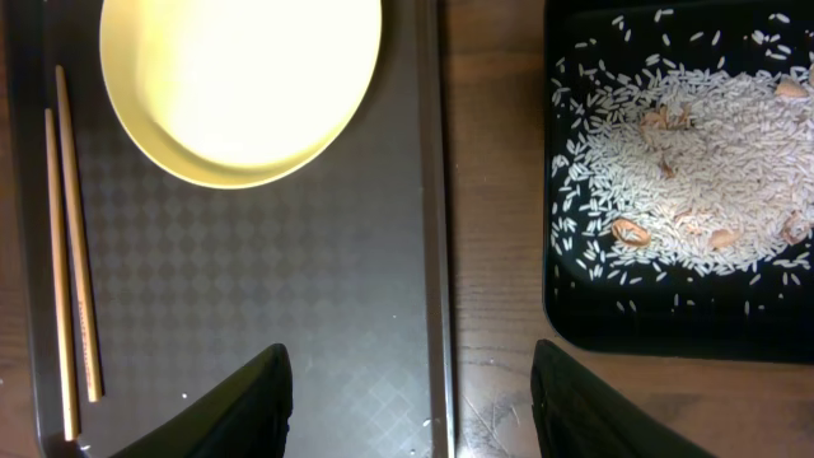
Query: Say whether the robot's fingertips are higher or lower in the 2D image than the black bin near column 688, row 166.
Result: Lower
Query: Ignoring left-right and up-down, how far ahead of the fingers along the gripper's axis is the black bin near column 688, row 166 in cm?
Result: 13.5 centimetres
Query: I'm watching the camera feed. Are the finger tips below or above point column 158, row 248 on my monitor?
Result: Below
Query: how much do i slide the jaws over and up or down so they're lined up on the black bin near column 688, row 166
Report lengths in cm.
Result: Right 14.7 centimetres / up 1.2 centimetres
